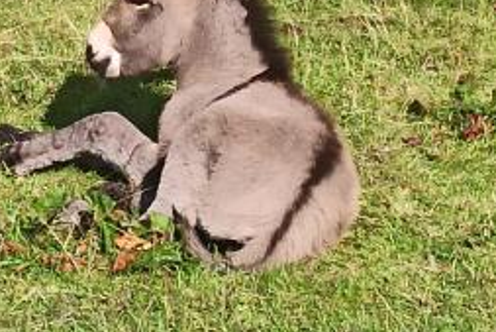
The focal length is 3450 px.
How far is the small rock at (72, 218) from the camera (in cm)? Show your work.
Edge pixels: (53, 218), (92, 218)
Actual size ≈ 14.5 cm
Apparent size = 92 - 53 = 39 px
Distance = focal length × actual size / apparent size = 3450 × 14.5 / 39 = 1282.7 cm
